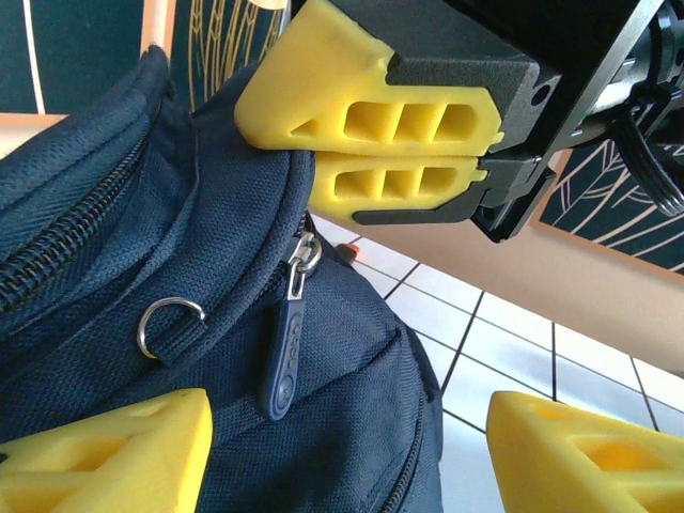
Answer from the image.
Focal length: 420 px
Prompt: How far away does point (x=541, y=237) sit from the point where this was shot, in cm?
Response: 60.6 cm or so.

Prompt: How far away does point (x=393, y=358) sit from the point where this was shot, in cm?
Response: It's about 12.1 cm away.

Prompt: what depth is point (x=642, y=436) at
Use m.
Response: It's 0.070 m away.

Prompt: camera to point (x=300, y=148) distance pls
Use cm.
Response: 10.2 cm from the camera.

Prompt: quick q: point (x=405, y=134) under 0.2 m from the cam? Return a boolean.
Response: True

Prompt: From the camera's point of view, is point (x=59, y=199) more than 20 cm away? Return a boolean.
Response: False

